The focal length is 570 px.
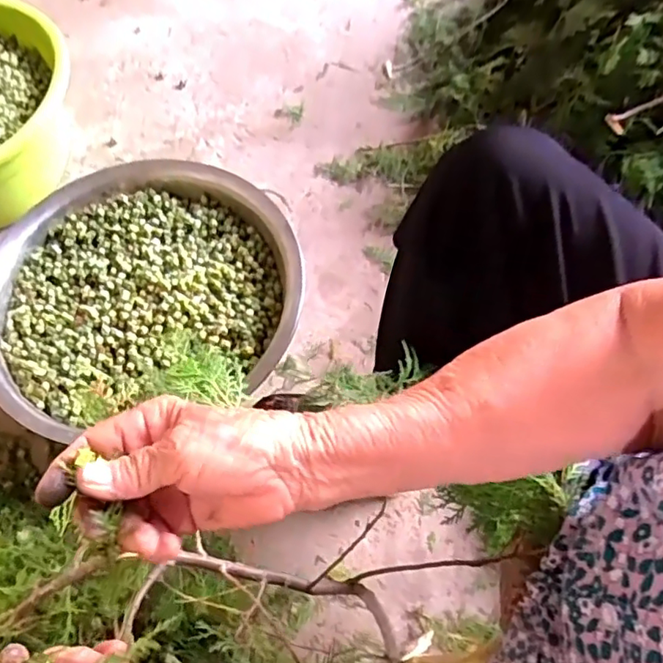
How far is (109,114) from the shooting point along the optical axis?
43.12 inches

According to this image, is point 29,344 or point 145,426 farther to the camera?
point 29,344

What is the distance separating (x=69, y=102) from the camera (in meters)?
1.11

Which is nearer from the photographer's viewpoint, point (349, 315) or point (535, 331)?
point (535, 331)

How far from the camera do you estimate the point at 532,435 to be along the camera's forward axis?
0.966ft

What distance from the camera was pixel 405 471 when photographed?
0.30 m

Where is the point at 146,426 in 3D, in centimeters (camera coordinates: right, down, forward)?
(-9.7, 5.0, 28.3)

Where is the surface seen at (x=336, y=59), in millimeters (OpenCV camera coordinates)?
(2, -506, 1153)

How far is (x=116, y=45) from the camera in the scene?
3.786ft

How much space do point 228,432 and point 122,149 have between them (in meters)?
0.94

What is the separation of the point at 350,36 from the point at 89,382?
85.1 centimetres

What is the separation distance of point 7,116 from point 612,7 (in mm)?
893

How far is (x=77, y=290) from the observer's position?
0.78m

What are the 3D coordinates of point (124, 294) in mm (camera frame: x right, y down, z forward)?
(-290, -50, 773)

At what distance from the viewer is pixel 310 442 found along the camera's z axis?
0.28 metres

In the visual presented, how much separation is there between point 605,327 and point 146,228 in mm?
681

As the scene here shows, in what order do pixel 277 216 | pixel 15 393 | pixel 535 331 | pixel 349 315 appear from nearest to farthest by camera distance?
1. pixel 535 331
2. pixel 15 393
3. pixel 277 216
4. pixel 349 315

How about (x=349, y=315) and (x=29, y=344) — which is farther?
(x=349, y=315)

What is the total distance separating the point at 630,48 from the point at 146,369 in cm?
73.3

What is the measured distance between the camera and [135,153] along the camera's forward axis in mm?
1055

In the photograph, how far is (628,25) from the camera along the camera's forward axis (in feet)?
2.64

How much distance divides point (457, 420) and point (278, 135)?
0.89 m

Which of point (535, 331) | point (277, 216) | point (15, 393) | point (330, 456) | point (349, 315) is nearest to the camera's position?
point (330, 456)
